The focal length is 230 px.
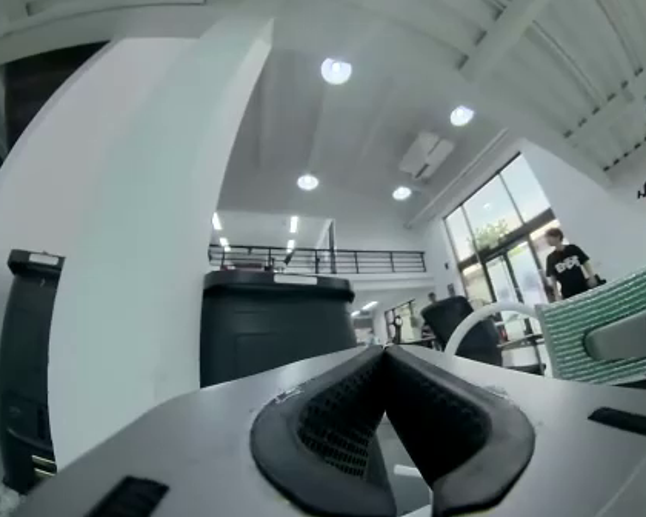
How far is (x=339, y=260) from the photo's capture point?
5693 millimetres

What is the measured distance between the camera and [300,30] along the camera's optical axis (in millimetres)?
970

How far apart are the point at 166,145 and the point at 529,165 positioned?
5.323 meters

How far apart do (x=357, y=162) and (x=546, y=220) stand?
13.164 feet

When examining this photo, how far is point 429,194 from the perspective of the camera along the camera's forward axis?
536.2 centimetres

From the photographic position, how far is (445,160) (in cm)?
438.5

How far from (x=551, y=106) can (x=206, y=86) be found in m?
2.809

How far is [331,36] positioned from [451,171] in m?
4.640

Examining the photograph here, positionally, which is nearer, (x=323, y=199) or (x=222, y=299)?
(x=222, y=299)

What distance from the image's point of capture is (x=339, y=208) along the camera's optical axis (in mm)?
5656

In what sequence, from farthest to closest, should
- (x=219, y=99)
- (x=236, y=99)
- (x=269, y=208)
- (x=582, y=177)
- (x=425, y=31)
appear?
(x=269, y=208)
(x=582, y=177)
(x=425, y=31)
(x=236, y=99)
(x=219, y=99)

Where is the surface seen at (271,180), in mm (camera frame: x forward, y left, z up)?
(5154, 1203, 1724)

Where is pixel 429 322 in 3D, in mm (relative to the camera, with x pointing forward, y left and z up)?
(1356, -658, -421)

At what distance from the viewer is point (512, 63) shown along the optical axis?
1053 mm

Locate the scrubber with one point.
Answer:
(622, 310)

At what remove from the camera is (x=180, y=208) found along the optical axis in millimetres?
448

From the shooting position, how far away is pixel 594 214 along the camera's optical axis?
2.111m

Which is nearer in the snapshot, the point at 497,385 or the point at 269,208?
the point at 497,385
